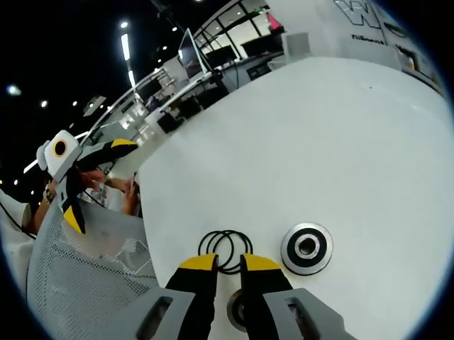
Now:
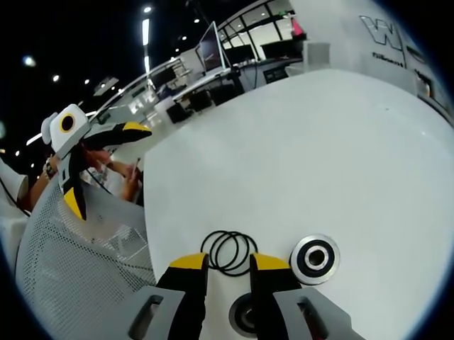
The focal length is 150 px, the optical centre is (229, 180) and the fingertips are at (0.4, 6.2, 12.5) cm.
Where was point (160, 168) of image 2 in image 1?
[156, 179]
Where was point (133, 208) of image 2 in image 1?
[133, 221]
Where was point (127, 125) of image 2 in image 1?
[114, 142]
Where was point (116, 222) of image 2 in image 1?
[121, 237]
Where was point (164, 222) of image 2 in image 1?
[163, 229]
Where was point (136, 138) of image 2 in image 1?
[125, 153]
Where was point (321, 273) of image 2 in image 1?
[314, 261]
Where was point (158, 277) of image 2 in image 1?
[164, 282]
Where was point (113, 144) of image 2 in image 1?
[104, 162]
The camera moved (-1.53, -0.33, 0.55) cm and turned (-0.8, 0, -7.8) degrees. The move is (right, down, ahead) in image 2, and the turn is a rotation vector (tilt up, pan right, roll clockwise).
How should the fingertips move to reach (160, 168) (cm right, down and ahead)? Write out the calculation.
Match in image 1: (156, 179)
Lens distortion: small
With the camera's turn undone = (156, 179) rotated by (0.8, 0, 7.8) degrees = (157, 167)
Disparity in x = 157 - 160 = -3 px, too small to triangulate
Depth by eye ≈ 32.1 cm
Right of the camera ≈ -15.8 cm
Down from the camera ≈ -2.6 cm
From the fingertips = (right, down, depth) - fingertips = (-15.8, -2.6, 32.1) - (0.4, 6.2, 12.5) = (-16.2, -8.8, 19.6) cm
Between the fingers? no
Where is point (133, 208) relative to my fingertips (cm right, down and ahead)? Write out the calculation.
Match in image 1: (133, 221)
Lens distortion: too large to triangulate
Depth by eye ≈ 23.8 cm
Right of the camera ≈ -18.2 cm
Down from the camera ≈ 5.4 cm
From the fingertips = (right, down, depth) - fingertips = (-18.2, 5.4, 23.8) - (0.4, 6.2, 12.5) = (-18.6, -0.8, 11.3) cm
Between the fingers? no
